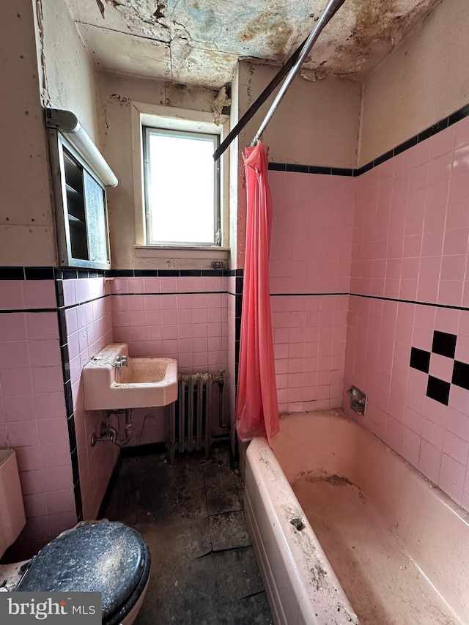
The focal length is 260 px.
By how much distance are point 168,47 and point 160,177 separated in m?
0.67

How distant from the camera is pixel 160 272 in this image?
5.81 ft

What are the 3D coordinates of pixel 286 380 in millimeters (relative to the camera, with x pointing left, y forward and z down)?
(-350, 1748, 462)

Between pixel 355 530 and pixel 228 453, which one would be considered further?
pixel 228 453

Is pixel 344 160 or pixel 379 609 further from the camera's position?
pixel 344 160

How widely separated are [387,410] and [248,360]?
84 centimetres

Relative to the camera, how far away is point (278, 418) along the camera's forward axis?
1.54m

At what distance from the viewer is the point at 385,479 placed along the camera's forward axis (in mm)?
1413

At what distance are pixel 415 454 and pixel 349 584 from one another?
64cm

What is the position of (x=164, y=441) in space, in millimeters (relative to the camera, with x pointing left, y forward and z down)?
(522, 1926, 963)

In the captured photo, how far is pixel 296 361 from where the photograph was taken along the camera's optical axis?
1.75m

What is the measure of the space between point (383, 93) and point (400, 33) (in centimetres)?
23

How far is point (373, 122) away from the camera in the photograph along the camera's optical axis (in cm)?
154

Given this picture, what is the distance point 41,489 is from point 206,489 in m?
0.90

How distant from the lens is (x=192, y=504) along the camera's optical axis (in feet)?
4.99

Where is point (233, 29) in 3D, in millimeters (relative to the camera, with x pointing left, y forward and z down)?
(5, 1277, -1400)

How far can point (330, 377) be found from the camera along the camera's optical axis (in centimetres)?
182

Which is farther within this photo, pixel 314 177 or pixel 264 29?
pixel 314 177

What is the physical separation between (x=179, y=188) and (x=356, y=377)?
5.94 ft

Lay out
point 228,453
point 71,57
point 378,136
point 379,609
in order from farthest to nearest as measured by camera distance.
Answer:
1. point 228,453
2. point 378,136
3. point 71,57
4. point 379,609

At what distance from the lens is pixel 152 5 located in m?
1.17

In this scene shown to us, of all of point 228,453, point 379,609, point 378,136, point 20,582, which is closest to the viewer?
point 20,582

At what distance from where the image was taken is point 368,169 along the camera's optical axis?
1594 millimetres
